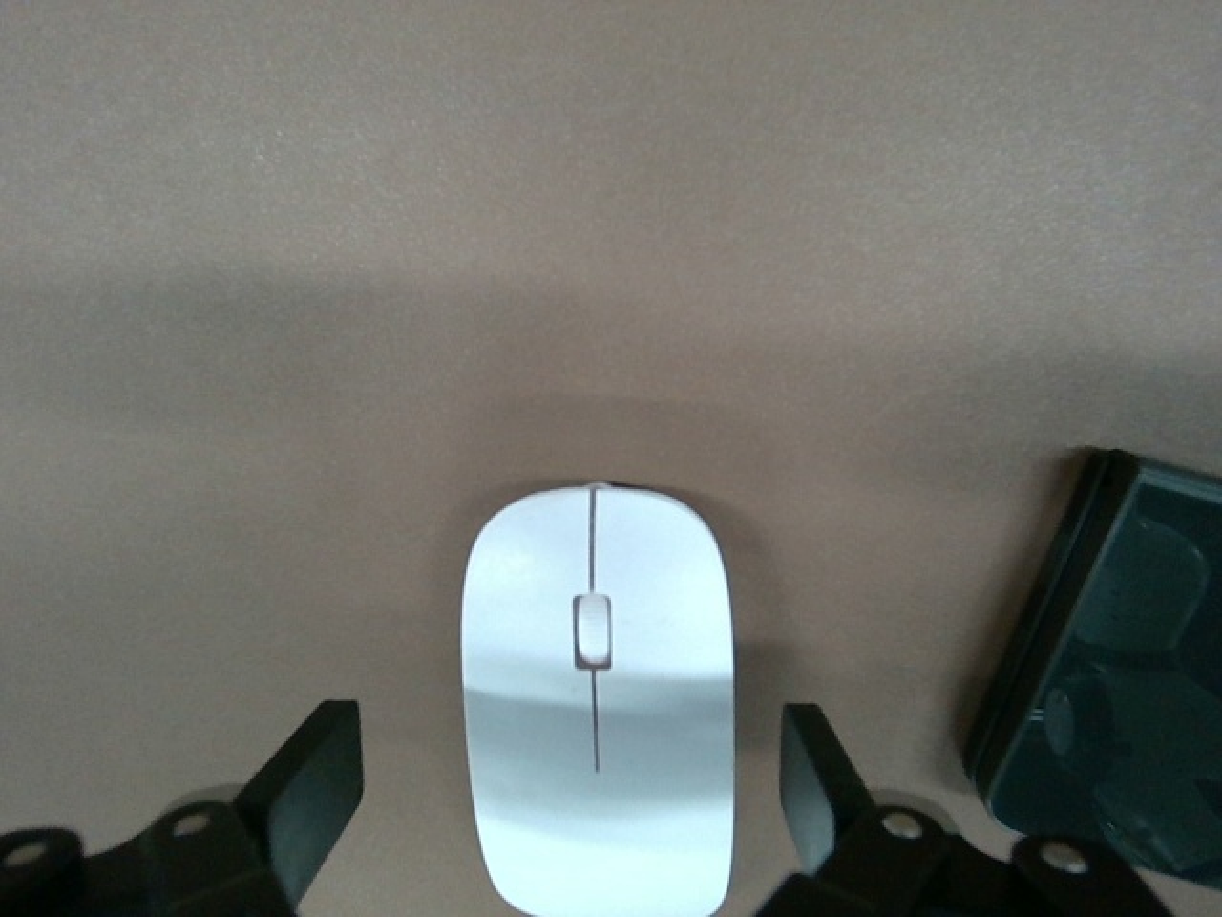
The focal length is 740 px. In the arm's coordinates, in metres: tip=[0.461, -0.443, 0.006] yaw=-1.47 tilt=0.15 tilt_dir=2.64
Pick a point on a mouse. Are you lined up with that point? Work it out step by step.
Mouse: at (596, 717)
Spot straight below the gripper: (570, 746)
Offset right in the picture ≈ 0.007 m
Offset up in the picture ≈ 0.013 m
Picture right, in the arm's axes = (cos(yaw), sin(yaw)) = (cos(-1.47), sin(-1.47)) = (0.101, -0.995)
Picture up, in the arm's axes = (-sin(yaw), cos(yaw)) = (0.995, 0.101)
Move = offset right × picture right + offset up × picture up = 0.007 × (0.101, -0.995) + 0.013 × (0.995, 0.101) = (0.014, -0.006) m
New position = tip + move = (0.461, -0.443) + (0.014, -0.006) = (0.475, -0.449) m
Length of the move = √(0.014² + (-0.006)²) = 0.015 m
Lined up (within 0.02 m)? 0.015 < 0.02, so yes
